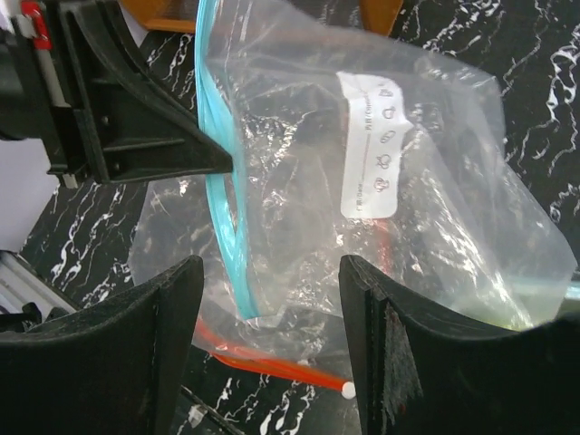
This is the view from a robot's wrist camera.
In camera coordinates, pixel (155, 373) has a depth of 0.094 metres.
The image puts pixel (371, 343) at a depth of 0.102 metres.
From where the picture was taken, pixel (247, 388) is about 0.435 metres away.
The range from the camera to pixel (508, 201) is 0.389 metres.
